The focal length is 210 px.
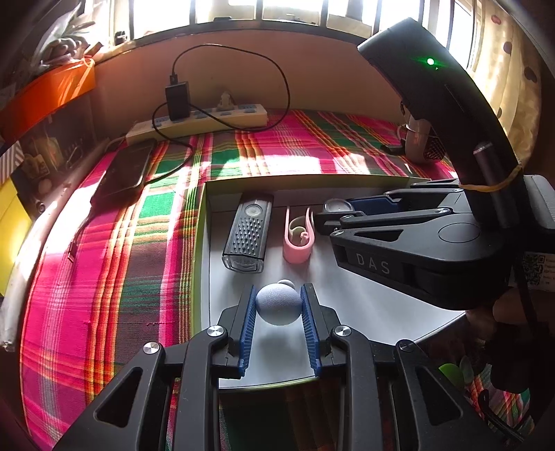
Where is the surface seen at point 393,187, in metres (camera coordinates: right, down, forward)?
(0.121, -0.050, 0.196)

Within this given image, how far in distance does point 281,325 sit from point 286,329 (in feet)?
0.042

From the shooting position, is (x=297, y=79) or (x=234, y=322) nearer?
(x=234, y=322)

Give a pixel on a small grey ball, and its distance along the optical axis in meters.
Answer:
[278,304], 0.107 meters

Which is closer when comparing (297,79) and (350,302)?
(350,302)

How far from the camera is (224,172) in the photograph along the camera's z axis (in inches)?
9.07

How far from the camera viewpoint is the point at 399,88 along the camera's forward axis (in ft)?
0.165

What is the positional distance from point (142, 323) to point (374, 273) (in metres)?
0.144

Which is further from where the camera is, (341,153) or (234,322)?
(341,153)

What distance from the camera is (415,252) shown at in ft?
0.198

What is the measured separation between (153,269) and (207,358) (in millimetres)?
111

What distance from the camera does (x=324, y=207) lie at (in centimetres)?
17.1

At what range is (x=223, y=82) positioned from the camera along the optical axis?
356 millimetres

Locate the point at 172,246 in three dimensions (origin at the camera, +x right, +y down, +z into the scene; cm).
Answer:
(-8.6, 0.9, 16.1)

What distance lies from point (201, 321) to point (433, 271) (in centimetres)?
10.7

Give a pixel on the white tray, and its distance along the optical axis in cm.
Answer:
(364,312), 13.2 cm

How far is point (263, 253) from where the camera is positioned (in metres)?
0.135

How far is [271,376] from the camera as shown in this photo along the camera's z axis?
10.3 cm

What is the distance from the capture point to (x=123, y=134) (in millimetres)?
357
